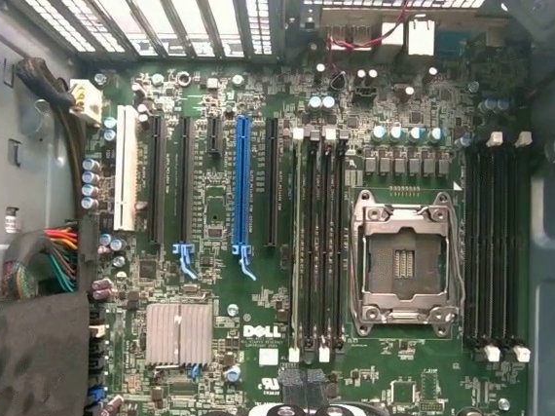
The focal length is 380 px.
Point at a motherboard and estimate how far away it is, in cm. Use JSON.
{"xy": [280, 208], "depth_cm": 27.5}
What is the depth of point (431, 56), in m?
0.248
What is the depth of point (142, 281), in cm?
27.4
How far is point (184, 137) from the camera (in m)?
0.266
